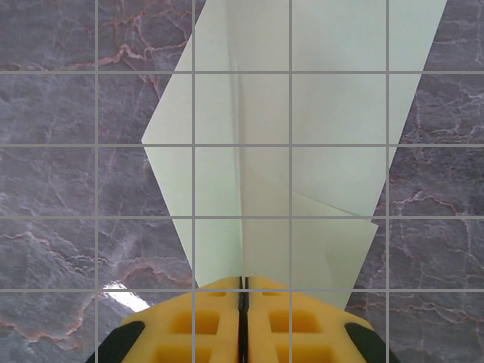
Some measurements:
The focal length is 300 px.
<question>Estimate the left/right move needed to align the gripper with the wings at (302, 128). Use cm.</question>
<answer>right by 2.2</answer>
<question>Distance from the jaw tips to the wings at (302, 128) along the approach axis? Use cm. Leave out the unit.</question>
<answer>4.3</answer>
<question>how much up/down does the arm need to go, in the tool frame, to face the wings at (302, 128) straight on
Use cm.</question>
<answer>up by 4.0</answer>
